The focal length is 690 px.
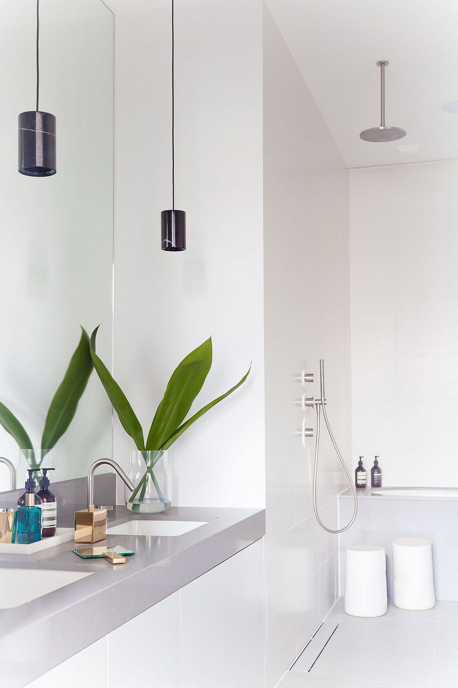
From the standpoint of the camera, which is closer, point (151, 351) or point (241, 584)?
point (241, 584)

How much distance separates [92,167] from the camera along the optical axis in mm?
2355

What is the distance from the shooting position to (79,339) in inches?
87.9

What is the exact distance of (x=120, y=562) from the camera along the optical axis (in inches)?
55.6

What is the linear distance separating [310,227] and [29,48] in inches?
56.8

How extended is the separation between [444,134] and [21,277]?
259cm

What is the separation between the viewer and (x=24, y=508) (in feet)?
5.26

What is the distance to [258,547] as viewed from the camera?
2.18m

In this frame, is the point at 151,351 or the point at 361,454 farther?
the point at 361,454

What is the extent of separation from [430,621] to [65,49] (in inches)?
109

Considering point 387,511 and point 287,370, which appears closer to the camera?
point 287,370

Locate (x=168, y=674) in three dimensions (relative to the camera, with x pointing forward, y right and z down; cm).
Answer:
(148, -13, 70)

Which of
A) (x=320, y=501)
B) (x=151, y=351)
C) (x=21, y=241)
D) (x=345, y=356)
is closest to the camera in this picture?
(x=21, y=241)

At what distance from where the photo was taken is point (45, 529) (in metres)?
1.67

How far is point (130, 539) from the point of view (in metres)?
1.73

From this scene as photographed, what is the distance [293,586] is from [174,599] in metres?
1.21

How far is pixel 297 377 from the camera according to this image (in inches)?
108

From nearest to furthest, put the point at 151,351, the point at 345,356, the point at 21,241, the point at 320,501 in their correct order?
1. the point at 21,241
2. the point at 151,351
3. the point at 320,501
4. the point at 345,356

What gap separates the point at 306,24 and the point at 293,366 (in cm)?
128

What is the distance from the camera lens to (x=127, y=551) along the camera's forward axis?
1.52 metres

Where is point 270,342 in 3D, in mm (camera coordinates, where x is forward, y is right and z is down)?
(2359, 142, -4)

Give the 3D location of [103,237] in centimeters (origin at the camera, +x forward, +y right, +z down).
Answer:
(242, -44, -37)

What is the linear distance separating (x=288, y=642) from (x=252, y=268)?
136 cm
